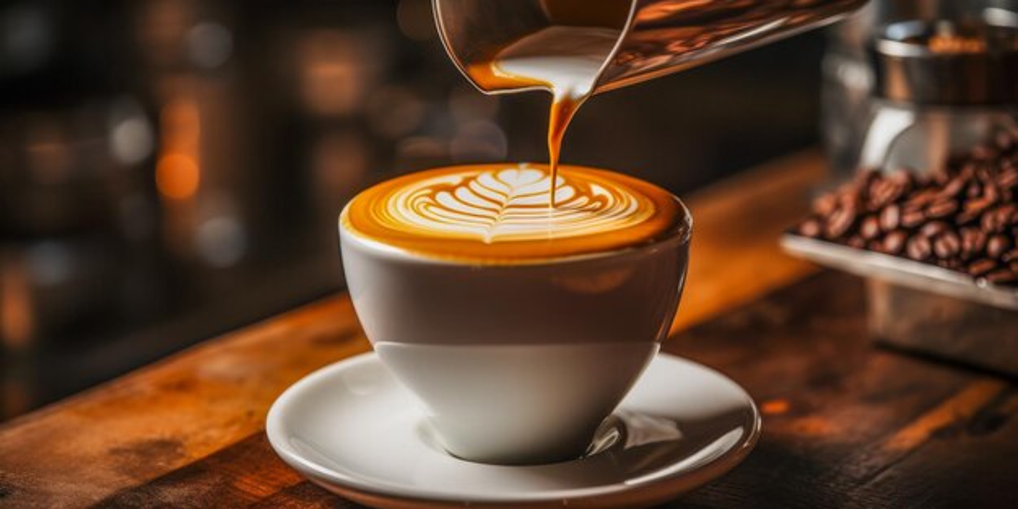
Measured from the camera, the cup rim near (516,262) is 604 mm away.
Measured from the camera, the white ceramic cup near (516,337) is 613 mm away.
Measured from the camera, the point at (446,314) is 613 mm away.
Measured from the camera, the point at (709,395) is 669 mm away.
